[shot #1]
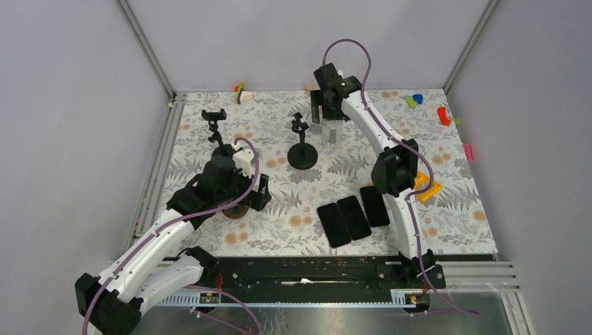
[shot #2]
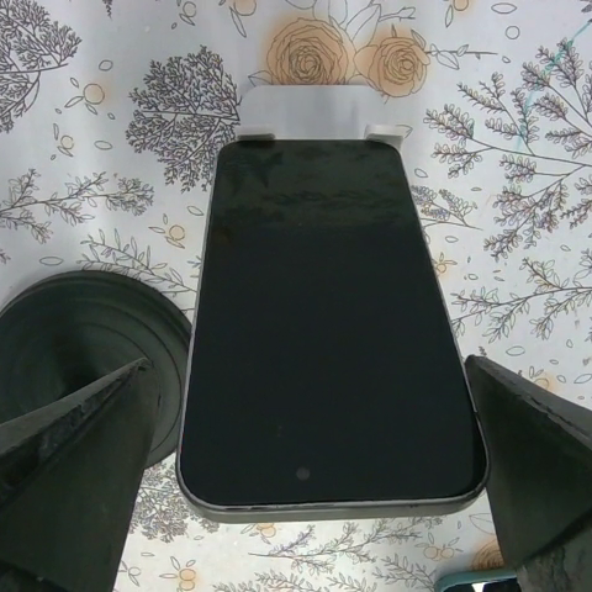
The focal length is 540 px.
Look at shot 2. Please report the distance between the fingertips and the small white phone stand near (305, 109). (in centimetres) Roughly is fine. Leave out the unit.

14

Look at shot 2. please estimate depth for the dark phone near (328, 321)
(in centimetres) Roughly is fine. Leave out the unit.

14

